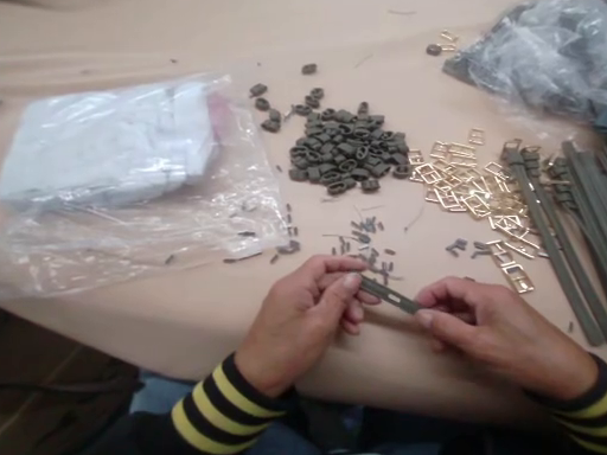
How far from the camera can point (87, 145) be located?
366 mm

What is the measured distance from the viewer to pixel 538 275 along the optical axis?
0.33 metres

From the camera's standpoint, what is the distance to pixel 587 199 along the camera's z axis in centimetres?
34.9

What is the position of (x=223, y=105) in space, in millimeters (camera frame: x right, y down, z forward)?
(-85, -173, 399)

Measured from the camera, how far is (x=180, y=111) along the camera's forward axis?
0.38m

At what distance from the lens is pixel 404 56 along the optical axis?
18.44 inches

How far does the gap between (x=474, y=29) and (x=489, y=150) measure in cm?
32.2

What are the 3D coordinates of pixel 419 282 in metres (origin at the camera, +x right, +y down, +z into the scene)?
(0.101, 0.062, 0.331)

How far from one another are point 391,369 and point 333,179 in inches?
8.50

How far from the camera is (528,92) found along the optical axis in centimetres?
37.6

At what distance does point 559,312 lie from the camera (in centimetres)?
31.2

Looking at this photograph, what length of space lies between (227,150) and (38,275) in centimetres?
20.0

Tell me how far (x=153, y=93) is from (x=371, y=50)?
300 millimetres

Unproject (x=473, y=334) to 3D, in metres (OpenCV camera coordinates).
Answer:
(0.108, 0.088, 0.243)

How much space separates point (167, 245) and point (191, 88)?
211 mm

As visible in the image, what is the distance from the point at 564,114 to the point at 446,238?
0.28 metres

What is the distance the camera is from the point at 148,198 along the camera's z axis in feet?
1.25

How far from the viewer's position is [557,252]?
330 millimetres
